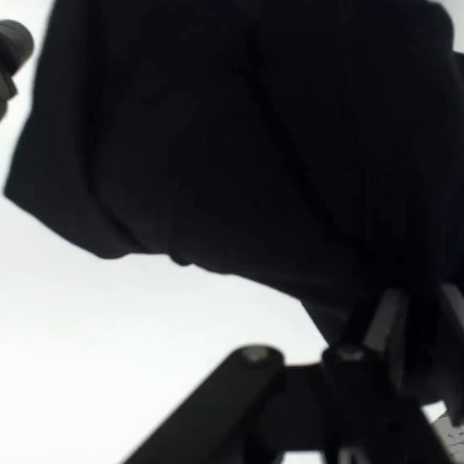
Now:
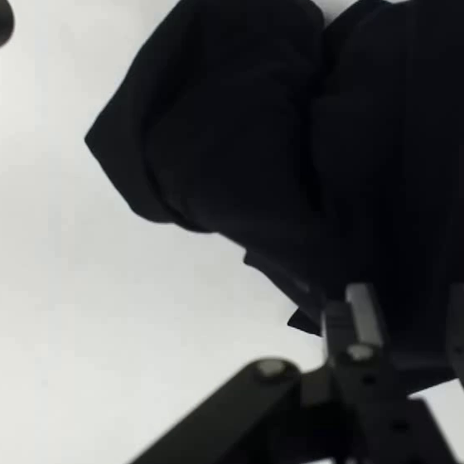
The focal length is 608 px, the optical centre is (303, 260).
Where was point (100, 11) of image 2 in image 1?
[35, 14]
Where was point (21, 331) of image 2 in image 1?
[28, 292]
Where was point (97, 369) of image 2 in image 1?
[98, 305]
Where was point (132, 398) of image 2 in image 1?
[132, 321]
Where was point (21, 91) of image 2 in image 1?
out of view
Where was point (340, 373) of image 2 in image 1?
on the gripper
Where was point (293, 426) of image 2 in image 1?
on the gripper
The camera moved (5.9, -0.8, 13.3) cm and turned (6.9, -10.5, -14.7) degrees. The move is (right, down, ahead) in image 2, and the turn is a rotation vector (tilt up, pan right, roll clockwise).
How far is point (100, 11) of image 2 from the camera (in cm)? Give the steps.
In image 1: (35, 14)
Lens distortion: small
Corrected for the turn = (35, 14) rotated by (-6.9, 10.5, 14.7) degrees = (221, 65)
Parallax in x = 221 - 100 = 121 px
Pixels from centre = 221 - 303 = -82 px
Depth = (focal length * move right - pixels from centre * move ahead) / parallax = (608 * 5.9 - (-82) * 13.3) / 121 = (3587.2 - (-1090.6)) / 121 = 4677.8 / 121 = 38.7 cm
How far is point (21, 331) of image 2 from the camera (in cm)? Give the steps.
In image 1: (28, 292)
Lens distortion: small
Corrected for the turn = (28, 292) rotated by (-6.9, 10.5, 14.7) degrees = (143, 308)
Parallax in x = 143 - 21 = 122 px
Pixels from centre = 143 - 303 = -160 px
Depth = (focal length * move right - pixels from centre * move ahead) / parallax = (608 * 5.9 - (-160) * 13.3) / 122 = (3587.2 - (-2128)) / 122 = 5715.2 / 122 = 46.8 cm
